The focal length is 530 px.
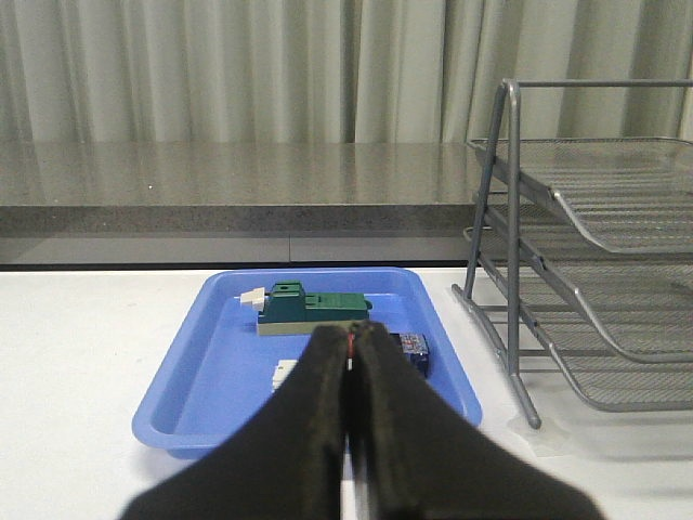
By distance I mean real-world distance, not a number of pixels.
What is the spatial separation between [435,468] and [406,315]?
55.3 cm

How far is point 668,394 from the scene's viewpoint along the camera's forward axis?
1.476 feet

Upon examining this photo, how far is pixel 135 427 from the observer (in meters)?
0.384

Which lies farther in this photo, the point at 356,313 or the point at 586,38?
the point at 586,38

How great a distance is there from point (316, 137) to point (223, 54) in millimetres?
284

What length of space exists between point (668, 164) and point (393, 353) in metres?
0.682

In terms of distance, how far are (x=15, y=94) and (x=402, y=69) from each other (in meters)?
0.914

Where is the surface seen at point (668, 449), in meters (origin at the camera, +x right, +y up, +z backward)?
(0.244, -0.161, -0.405)

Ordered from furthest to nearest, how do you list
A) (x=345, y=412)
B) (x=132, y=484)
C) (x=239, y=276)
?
(x=239, y=276) > (x=132, y=484) > (x=345, y=412)

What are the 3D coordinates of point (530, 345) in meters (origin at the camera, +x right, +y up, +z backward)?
(0.181, -0.108, -0.530)

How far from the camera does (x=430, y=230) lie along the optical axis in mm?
752

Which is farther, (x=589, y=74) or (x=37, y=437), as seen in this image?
(x=589, y=74)

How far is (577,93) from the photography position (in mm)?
1340

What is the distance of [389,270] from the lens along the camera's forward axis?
672mm

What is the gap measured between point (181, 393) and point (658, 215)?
16.98 inches

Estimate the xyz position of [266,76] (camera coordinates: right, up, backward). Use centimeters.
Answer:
(-19.1, 37.9, -126.4)

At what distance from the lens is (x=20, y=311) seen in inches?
24.83

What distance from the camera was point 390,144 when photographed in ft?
4.201

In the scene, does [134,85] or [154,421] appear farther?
[134,85]

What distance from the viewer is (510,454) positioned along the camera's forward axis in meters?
0.069

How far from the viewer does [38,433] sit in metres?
0.425

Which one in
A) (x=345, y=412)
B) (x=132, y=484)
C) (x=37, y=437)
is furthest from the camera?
(x=37, y=437)

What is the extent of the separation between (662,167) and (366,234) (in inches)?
14.90
